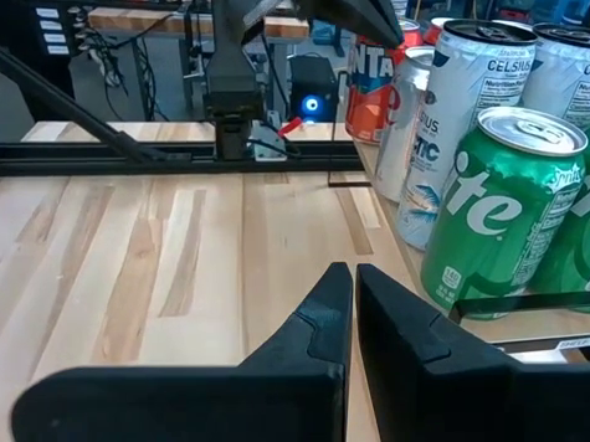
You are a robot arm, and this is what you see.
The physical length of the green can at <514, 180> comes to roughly 11.0 centimeters.
